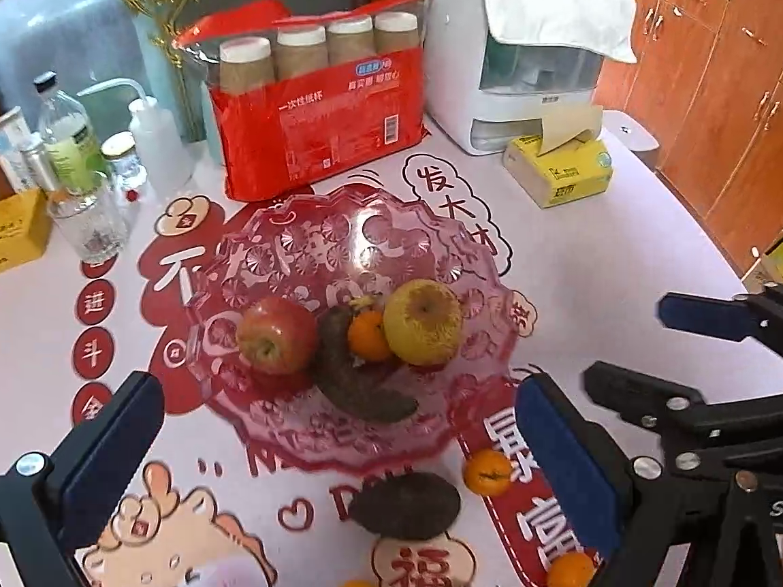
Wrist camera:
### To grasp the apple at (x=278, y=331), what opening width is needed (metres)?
Approximately 0.064 metres.

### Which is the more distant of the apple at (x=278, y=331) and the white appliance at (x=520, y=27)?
The white appliance.

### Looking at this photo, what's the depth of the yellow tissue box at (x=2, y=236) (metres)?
Approximately 0.429 metres.

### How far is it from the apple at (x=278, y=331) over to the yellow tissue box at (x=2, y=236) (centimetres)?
Approximately 42.4 centimetres.

